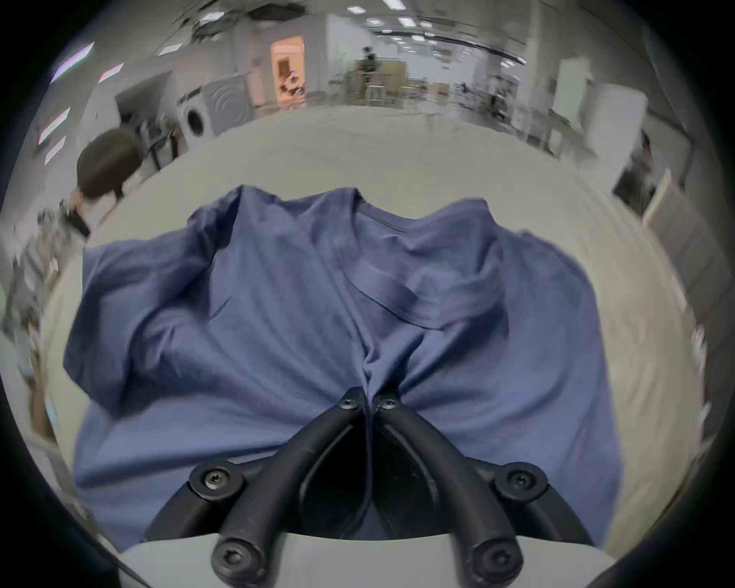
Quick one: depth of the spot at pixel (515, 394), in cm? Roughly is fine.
Roughly 10 cm.
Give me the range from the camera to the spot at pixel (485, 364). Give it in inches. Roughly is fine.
I'd estimate 4 in.
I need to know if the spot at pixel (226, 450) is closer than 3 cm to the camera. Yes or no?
No
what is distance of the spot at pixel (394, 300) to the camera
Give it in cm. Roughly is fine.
That's 12 cm.
